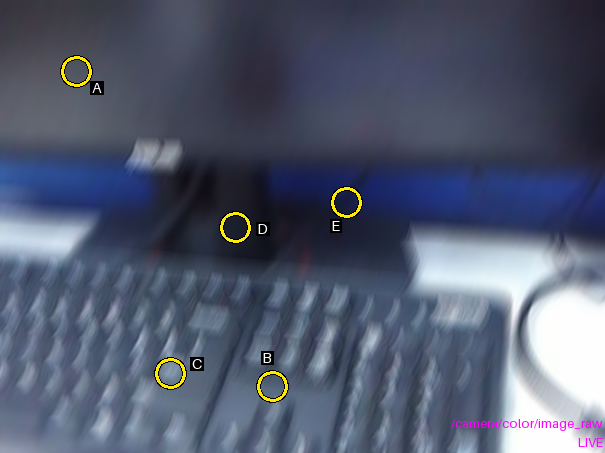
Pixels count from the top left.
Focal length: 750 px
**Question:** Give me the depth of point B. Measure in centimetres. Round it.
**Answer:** 42 centimeters

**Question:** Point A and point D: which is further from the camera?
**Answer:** Point D

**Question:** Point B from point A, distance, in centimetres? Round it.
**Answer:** 20 centimeters

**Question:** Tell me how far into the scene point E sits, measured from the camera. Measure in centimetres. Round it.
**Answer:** 58 centimeters

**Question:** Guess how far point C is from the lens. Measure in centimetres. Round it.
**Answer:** 44 centimeters

